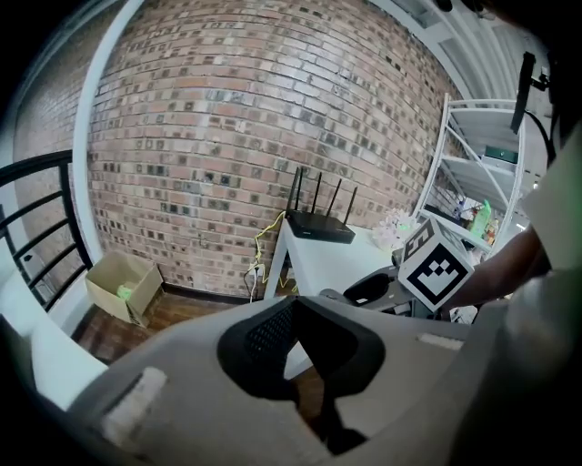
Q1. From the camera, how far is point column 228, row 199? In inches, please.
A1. about 24.0 in

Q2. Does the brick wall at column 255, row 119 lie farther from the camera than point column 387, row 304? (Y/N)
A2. Y

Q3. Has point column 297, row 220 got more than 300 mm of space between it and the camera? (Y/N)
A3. Y

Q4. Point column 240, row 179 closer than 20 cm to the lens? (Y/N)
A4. N

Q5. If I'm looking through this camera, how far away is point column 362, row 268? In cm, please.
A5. about 38.8 cm

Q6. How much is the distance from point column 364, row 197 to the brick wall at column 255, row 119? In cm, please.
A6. about 68.1 cm

